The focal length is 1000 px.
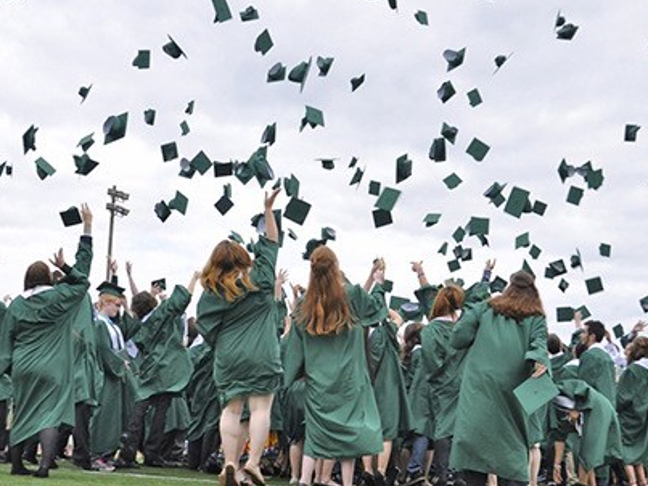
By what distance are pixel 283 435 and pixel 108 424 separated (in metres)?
1.91

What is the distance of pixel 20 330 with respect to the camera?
8.30 m

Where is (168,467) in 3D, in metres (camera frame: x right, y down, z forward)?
(-1.78, 2.56, 11.53)

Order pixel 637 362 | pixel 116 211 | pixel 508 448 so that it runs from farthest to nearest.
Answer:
pixel 116 211 → pixel 637 362 → pixel 508 448

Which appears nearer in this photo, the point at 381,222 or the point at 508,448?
the point at 508,448

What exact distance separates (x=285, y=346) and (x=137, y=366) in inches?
134

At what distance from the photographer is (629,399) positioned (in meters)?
12.8

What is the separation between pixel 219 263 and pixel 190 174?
4.27 meters

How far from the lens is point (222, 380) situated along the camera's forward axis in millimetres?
7966

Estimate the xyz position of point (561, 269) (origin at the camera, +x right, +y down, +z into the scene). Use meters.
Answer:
(3.55, 0.40, 14.83)

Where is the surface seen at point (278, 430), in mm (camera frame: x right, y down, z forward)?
(-481, 2009, 10796)

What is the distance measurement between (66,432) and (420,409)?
360 cm

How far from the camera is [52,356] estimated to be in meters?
8.22

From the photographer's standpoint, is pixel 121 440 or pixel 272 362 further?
pixel 121 440

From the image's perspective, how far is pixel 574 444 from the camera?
10333 millimetres

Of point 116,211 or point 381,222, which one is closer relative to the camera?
point 381,222

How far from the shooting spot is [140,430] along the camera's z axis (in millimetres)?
11715

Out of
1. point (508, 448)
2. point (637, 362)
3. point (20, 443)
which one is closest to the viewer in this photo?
point (508, 448)

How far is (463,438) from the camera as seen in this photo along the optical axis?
6.91 metres

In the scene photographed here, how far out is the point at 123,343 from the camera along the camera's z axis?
11.2 meters

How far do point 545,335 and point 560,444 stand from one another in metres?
4.18

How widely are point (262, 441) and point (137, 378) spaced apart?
13.0 feet

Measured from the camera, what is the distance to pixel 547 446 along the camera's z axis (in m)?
11.9
